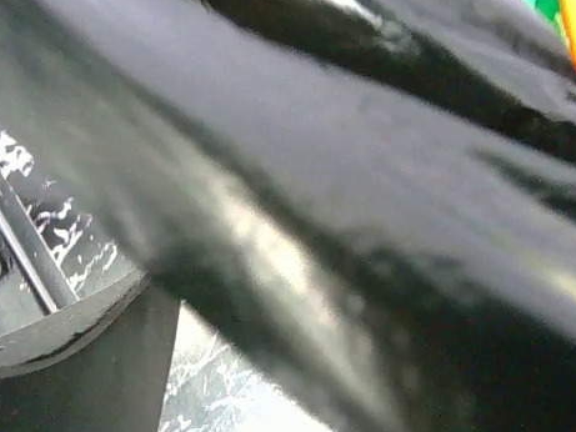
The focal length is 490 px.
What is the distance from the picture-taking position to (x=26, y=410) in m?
0.06

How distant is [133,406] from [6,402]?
0.163 ft

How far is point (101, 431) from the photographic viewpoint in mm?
87

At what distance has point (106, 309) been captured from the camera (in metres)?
0.10

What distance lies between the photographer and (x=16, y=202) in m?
0.57

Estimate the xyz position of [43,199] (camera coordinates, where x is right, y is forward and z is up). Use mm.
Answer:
(-280, 562, 20)

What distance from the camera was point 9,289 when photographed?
0.56 m

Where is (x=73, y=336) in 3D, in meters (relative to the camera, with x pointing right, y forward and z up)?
(-0.037, 0.085, -0.021)

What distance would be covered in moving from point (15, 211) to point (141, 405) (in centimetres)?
54.7

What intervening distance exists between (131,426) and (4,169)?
0.58 meters

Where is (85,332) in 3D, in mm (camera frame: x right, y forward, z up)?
(-36, 87, -21)

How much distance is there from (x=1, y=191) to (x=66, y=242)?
12.1 cm

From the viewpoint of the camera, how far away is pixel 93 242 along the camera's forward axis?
532 mm

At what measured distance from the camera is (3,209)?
581mm

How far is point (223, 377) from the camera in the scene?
0.47 meters

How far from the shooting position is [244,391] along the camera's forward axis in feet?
1.50
